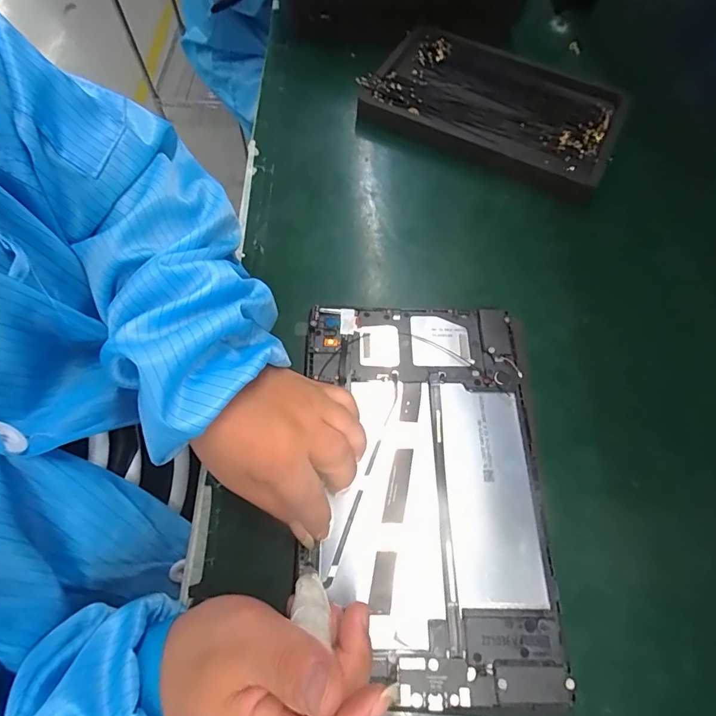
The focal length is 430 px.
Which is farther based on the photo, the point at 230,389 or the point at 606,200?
the point at 606,200

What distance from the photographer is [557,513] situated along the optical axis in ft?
0.965

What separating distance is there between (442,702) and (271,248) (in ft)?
1.128

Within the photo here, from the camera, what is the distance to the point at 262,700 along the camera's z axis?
0.165 metres

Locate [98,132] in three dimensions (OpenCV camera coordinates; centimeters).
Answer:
(-14.3, -12.5, 23.1)

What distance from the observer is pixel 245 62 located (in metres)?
0.778

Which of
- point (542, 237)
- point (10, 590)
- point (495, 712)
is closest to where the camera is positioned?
point (10, 590)

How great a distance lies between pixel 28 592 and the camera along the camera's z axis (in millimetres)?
197

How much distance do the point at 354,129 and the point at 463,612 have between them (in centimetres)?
43.8

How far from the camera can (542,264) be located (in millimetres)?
376

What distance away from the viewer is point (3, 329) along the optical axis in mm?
191

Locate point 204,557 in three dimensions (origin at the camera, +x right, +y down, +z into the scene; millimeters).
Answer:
(-99, 128, 273)

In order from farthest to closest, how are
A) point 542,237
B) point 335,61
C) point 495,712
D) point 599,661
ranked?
point 335,61 → point 542,237 → point 599,661 → point 495,712

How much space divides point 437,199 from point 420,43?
0.222 meters

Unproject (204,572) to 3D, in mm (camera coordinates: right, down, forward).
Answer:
(-98, 136, 269)

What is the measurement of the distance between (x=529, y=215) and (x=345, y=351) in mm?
225

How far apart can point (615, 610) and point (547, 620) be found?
5.9cm

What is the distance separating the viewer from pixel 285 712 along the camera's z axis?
0.534 ft

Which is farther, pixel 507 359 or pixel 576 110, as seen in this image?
pixel 576 110

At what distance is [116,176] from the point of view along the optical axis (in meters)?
0.239

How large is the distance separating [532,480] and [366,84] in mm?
406

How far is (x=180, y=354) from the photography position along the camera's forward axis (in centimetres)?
20.2

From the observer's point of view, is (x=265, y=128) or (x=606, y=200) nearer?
(x=606, y=200)
